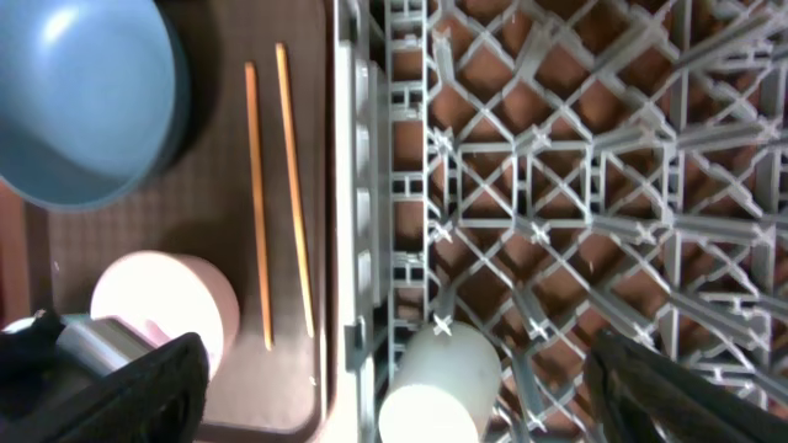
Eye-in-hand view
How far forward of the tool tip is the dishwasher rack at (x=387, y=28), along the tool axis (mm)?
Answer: 256 mm
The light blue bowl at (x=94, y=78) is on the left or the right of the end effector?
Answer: Left
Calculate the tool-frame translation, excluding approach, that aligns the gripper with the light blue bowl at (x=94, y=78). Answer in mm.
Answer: Left by 270 mm, up by 39 mm
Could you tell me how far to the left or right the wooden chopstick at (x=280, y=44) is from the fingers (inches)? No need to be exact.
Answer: Left by 4 in
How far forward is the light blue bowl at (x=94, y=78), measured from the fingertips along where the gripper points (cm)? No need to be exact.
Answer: 31 cm
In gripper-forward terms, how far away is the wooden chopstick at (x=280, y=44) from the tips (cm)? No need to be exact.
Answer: 28 cm
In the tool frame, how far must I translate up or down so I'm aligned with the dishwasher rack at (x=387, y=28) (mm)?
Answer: Up by 77 mm
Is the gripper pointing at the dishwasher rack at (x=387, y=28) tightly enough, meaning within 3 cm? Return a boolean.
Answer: False
